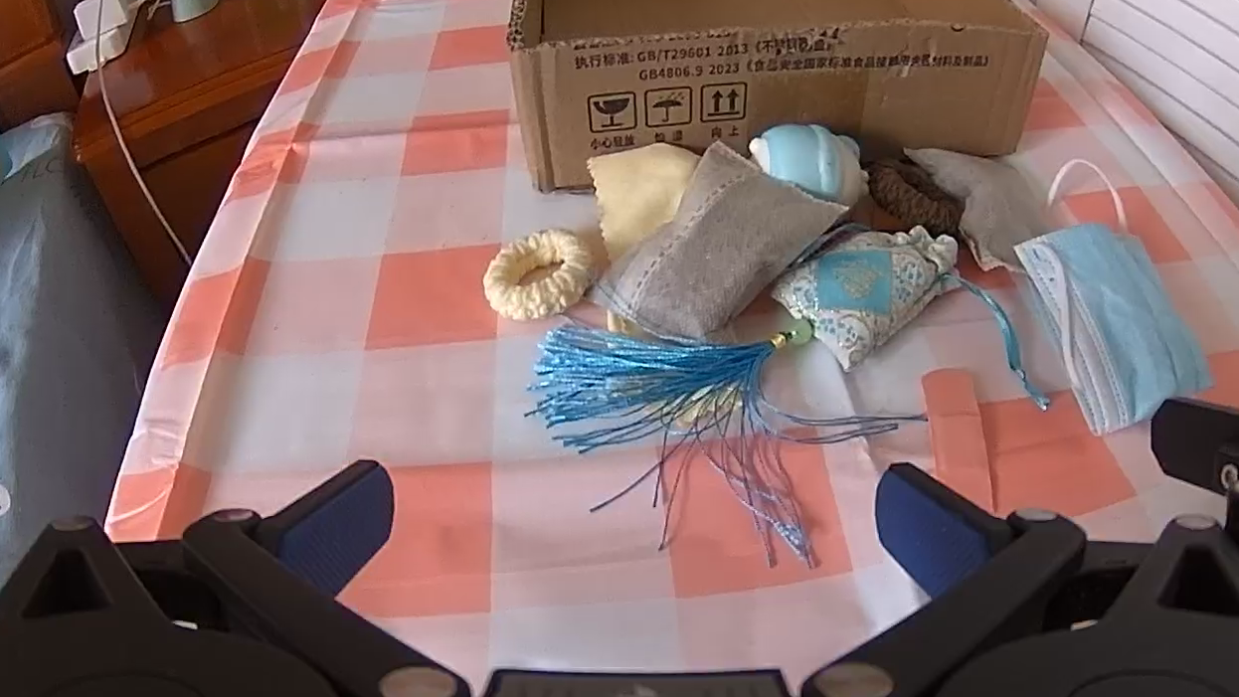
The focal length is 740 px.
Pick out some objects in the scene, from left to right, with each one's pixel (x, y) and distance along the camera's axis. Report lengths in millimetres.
1. cream scrunchie: [568, 253]; 295 mm
2. blue tassel: [597, 389]; 263 mm
3. yellow cloth: [639, 190]; 312 mm
4. gray fabric pouch: [735, 228]; 272 mm
5. light blue round plush: [808, 157]; 292 mm
6. blue patterned sachet: [866, 286]; 266 mm
7. brown hair tie: [905, 192]; 301 mm
8. gray fabric pouch: [1002, 211]; 298 mm
9. blue face mask: [1126, 349]; 235 mm

